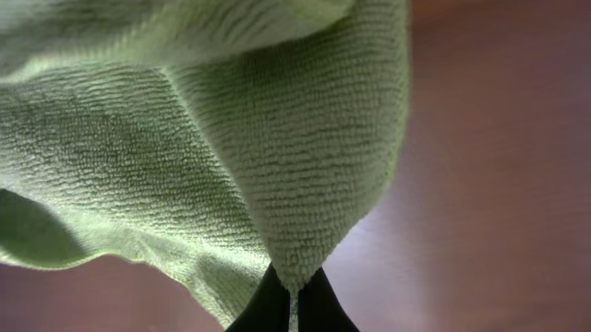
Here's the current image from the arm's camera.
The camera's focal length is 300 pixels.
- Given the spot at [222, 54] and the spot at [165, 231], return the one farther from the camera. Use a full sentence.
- Of the spot at [222, 54] and the spot at [165, 231], the one farther from the camera is the spot at [165, 231].
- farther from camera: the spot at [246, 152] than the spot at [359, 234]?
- No.
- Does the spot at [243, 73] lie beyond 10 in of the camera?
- No.
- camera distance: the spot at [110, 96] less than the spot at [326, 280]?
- No.
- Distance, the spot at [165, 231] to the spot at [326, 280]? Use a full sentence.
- The 3D distance between the spot at [165, 231] and the spot at [326, 280] comes to 3.2 in.
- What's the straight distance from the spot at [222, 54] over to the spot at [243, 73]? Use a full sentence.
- Going straight from the spot at [222, 54] to the spot at [243, 73] covers 0.4 in.
